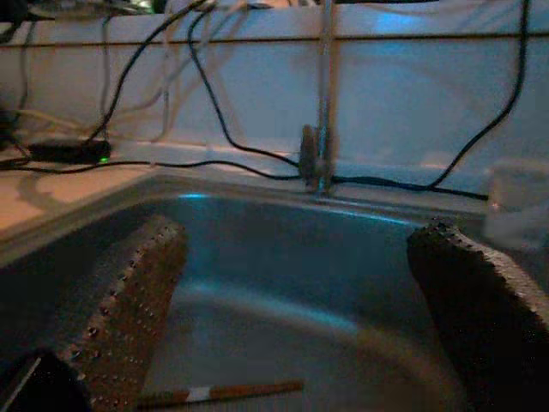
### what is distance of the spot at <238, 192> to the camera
47.2 cm

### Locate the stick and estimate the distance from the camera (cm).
<218, 393>, 37.7 cm

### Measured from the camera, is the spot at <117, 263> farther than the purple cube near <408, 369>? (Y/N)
no purple cube in view

